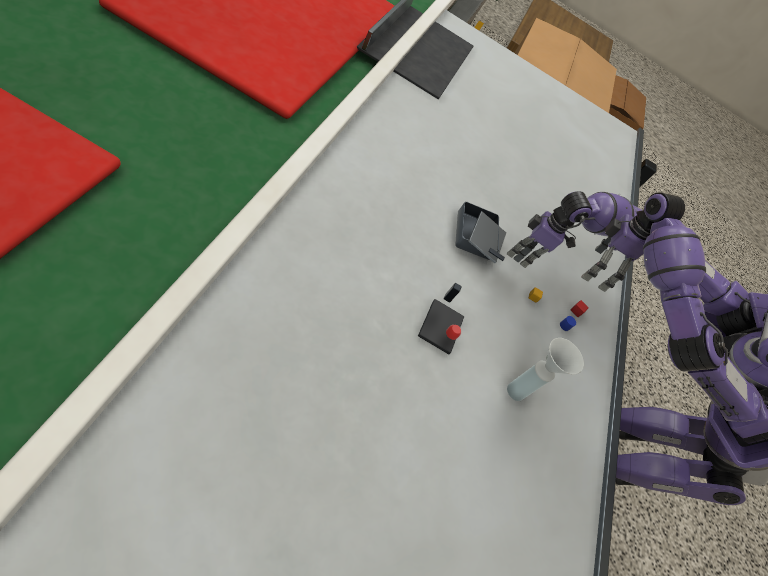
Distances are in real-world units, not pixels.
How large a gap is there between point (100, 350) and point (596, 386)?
1.316 m

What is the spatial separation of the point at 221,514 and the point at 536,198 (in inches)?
59.89

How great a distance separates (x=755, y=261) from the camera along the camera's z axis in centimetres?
417.5

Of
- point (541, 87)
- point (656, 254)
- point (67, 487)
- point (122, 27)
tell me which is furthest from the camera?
point (541, 87)

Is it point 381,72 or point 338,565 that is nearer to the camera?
point 338,565

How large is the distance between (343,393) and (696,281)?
0.841 m

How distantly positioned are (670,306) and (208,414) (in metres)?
1.041

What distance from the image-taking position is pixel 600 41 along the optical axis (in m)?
5.179

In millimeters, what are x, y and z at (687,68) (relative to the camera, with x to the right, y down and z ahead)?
(3249, -2349, 5711)

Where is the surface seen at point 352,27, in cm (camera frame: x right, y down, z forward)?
(-12.7, -104.8, 214.7)

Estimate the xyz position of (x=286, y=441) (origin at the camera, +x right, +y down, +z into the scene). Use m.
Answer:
(-0.208, 0.328, 1.139)

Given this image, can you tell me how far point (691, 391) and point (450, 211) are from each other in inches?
85.22

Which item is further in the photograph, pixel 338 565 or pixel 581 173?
pixel 581 173

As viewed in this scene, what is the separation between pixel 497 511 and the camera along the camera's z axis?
48.62 inches

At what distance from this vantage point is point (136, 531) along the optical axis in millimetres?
949

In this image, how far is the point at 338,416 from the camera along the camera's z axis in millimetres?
1215

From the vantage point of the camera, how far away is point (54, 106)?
4.684ft

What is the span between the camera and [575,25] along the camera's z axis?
5.161 m

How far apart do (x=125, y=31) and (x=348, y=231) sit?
0.980 metres

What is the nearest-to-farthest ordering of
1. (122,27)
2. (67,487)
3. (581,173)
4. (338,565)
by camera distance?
(67,487)
(338,565)
(122,27)
(581,173)

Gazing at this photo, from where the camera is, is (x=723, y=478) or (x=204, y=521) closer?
(x=204, y=521)

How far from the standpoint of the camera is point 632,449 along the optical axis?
263.3 cm

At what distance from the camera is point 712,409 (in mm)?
1444
